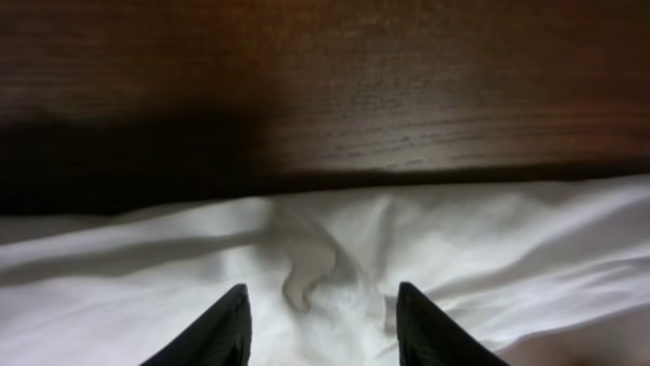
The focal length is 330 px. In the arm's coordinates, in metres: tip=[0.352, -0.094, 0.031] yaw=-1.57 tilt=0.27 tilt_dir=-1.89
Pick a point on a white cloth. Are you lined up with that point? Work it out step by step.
White cloth: at (524, 254)
Where the gripper would land: (299, 222)
Offset right in the picture ≈ 0.111 m
Offset up in the picture ≈ -0.036 m
Picture right, in the arm's axes = (cos(yaw), sin(yaw)) = (cos(-1.57), sin(-1.57)) = (0.001, -1.000)
Picture up, in the arm's axes = (-sin(yaw), cos(yaw)) = (1.000, 0.001)
Move = offset right × picture right + offset up × picture up = 0.111 × (0.001, -1.000) + (-0.036) × (1.000, 0.001) = (-0.036, -0.111) m
Goal = tip + move = (0.352, -0.094) + (-0.036, -0.111) = (0.316, -0.205) m
Distance to move = √((-0.036)² + (-0.111)²) = 0.117 m
Lined up (within 0.02 m)? 0.117 ≥ 0.02, so no
